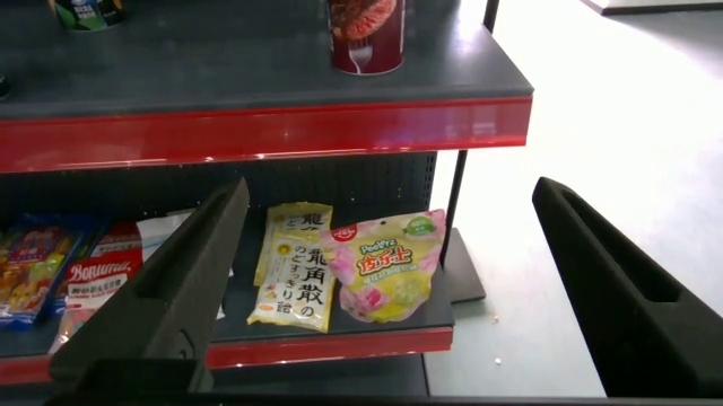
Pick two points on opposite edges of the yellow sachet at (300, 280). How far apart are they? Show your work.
Actual span ≈ 11.7 cm
Edge pixels: (267, 276), (333, 285)
Span in pixels = √((333 - 267)² + (285 - 276)²) = 67 px
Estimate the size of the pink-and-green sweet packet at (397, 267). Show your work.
Actual span ≈ 15.7 cm
Edge pixels: (337, 278), (438, 261)
Span in pixels = √((438 - 337)² + (278 - 261)²) = 102 px
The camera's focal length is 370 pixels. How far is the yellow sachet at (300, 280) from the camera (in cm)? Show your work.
Distance from the camera = focal length · actual span / span in pixels = 370 · 11.7 / 67 = 64.6 cm
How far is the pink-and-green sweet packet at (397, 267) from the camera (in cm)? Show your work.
Distance from the camera = focal length · actual span / span in pixels = 370 · 15.7 / 102 = 57.0 cm
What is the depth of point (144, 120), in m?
0.288
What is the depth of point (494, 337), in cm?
118.9
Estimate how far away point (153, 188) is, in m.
0.751
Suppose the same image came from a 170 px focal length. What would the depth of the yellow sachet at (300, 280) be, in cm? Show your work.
Distance from the camera = focal length · actual span / span in pixels = 170 · 11.7 / 67 = 29.7 cm
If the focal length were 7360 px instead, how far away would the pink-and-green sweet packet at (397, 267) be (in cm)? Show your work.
Distance from the camera = focal length · actual span / span in pixels = 7360 · 15.7 / 102 = 1132.9 cm
